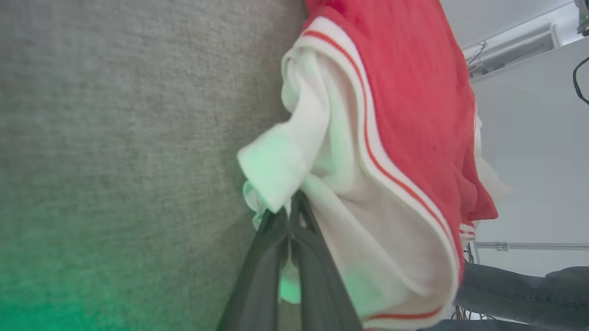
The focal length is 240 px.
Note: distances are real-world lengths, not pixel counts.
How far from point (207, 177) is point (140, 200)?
18mm

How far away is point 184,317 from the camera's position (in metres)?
0.067

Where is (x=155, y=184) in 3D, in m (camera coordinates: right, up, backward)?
(-0.037, -0.005, -0.063)

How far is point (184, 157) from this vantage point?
6.8cm

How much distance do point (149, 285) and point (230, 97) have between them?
0.193 feet

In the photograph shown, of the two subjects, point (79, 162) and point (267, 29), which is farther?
point (267, 29)

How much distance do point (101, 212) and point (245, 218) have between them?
40 mm

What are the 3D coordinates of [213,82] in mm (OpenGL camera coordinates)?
(-26, 26, -74)

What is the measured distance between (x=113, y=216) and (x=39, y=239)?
0.014m

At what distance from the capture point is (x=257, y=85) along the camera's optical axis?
86 mm

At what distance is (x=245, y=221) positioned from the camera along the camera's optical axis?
0.080 m

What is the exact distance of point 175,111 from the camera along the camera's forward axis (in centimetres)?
6.7

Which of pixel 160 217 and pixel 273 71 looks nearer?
pixel 160 217

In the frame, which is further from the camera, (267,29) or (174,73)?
(267,29)

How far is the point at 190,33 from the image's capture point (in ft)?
0.231

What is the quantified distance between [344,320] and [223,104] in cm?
6.8

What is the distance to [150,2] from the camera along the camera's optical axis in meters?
0.063

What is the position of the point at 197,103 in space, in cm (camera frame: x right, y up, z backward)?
(-2.9, 1.9, -7.1)

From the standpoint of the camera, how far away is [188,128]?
0.069 metres

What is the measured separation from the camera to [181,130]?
0.221 ft

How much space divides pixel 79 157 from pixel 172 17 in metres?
0.046
